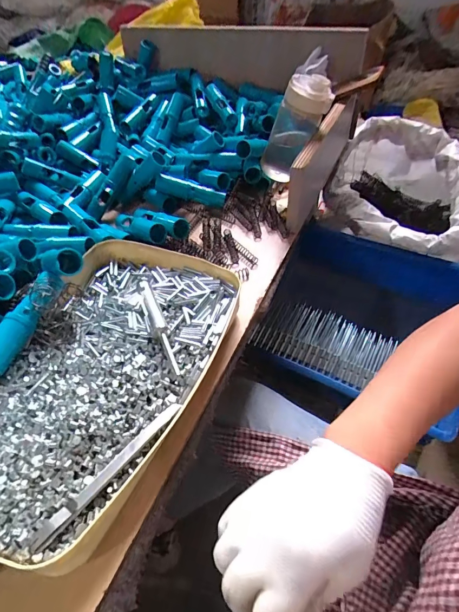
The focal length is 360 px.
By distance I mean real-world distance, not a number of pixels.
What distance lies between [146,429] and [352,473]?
6.50 inches

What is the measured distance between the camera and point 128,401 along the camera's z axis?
323 mm

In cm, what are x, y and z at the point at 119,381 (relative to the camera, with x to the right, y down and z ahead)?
(-10.6, 7.2, 34.2)

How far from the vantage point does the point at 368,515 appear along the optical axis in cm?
23.3

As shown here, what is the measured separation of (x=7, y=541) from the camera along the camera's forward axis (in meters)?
0.240

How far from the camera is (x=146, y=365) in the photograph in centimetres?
35.3

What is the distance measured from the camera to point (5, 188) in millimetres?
563

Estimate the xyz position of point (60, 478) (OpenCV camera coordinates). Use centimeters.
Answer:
(-13.0, 13.3, 27.4)

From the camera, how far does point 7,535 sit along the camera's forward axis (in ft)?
0.799

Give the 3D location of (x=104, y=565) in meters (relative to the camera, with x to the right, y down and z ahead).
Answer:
(-0.095, 0.197, 0.270)

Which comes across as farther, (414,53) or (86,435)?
(414,53)

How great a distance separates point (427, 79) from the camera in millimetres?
2009

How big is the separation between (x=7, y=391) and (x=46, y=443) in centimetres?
8.7

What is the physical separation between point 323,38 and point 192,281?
0.575 metres

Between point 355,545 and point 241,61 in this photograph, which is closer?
point 355,545

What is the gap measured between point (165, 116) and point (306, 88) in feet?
1.176

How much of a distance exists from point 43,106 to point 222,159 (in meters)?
0.407

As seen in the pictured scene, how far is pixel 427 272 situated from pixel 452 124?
1734mm

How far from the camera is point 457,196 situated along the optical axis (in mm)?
717

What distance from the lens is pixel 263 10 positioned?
211.6cm

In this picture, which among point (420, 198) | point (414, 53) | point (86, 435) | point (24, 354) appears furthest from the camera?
point (414, 53)

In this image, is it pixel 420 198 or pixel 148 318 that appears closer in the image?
pixel 148 318

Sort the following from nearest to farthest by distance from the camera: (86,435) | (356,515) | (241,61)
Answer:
(356,515) < (86,435) < (241,61)
